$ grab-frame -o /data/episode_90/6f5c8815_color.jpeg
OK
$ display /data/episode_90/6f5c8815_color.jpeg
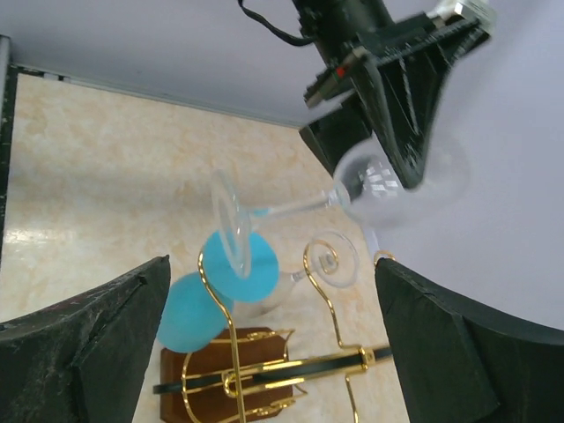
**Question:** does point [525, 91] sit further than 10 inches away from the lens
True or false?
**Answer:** true

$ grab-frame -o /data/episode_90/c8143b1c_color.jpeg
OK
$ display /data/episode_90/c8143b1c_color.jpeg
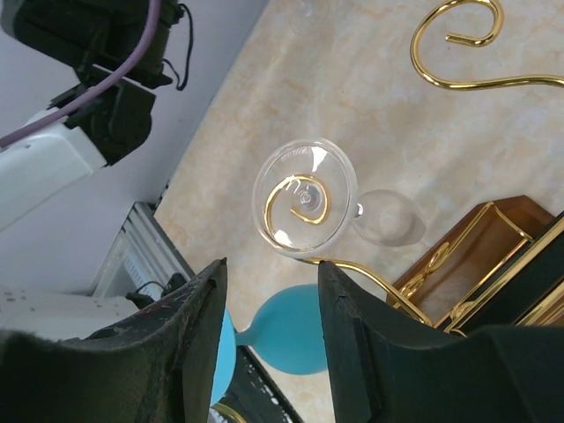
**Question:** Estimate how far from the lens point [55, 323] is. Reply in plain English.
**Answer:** I'd say 15.8 inches.

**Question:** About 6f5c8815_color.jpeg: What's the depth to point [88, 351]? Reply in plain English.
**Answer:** Roughly 3.3 inches.

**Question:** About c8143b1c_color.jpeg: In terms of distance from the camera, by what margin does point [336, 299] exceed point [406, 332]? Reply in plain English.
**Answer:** The gap is 1.2 inches.

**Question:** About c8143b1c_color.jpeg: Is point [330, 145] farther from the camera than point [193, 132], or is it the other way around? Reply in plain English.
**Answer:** Point [193, 132] sits farther back.

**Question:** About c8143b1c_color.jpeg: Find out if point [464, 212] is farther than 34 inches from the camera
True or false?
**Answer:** false

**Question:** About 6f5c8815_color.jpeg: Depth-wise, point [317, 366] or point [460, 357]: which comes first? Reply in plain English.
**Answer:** Point [460, 357] is the nearer one.

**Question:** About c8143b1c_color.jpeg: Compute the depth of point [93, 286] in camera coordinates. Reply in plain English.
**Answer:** Somewhere near 32.9 inches.

